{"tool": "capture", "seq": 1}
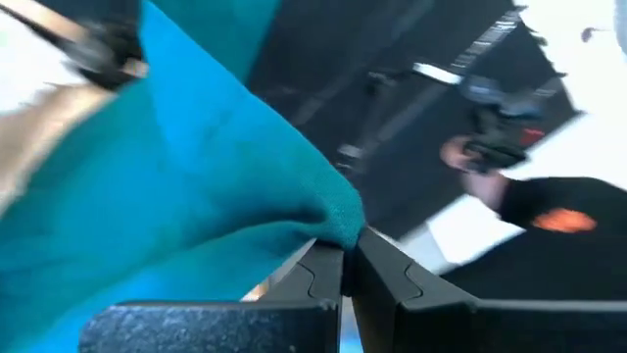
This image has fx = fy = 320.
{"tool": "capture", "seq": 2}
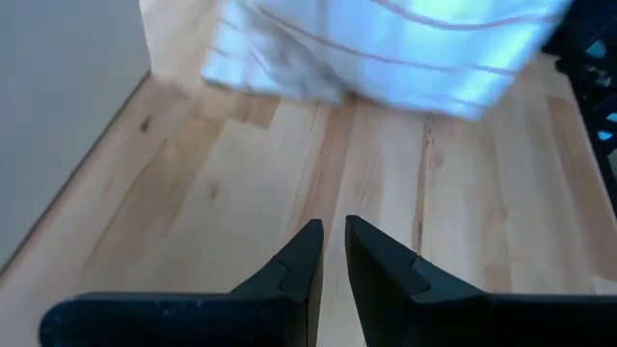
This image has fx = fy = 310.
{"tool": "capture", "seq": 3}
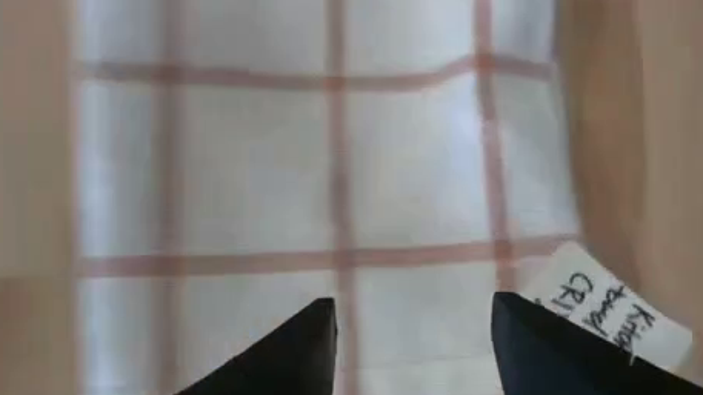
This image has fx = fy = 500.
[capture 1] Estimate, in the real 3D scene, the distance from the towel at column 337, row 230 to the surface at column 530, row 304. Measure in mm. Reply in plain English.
Around 59 millimetres, point to point.
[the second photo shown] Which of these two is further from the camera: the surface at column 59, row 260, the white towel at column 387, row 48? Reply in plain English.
Looks like the white towel at column 387, row 48.
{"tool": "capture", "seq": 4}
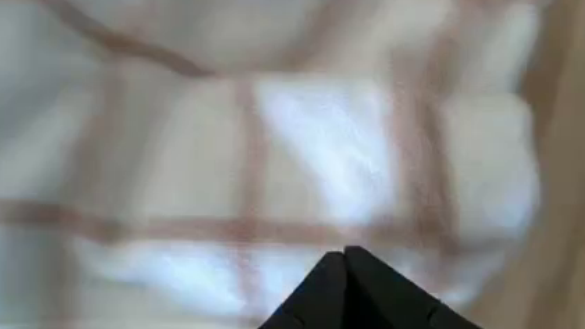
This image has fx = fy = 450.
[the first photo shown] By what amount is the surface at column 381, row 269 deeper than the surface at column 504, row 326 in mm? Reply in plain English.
Around 35 millimetres deeper.
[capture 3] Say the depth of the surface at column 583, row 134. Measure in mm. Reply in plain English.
The depth is 183 millimetres.
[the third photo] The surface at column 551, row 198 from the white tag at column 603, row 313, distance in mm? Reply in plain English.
approx 47 millimetres
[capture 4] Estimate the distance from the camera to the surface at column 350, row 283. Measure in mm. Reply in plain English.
The depth is 87 millimetres.
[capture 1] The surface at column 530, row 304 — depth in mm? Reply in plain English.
That's 35 millimetres.
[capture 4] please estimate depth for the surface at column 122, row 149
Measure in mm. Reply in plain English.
It's roughly 183 millimetres from the lens.
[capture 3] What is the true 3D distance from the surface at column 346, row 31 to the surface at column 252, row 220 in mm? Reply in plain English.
Around 75 millimetres, point to point.
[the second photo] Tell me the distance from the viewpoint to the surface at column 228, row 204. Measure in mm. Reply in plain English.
It's roughly 278 millimetres from the lens.
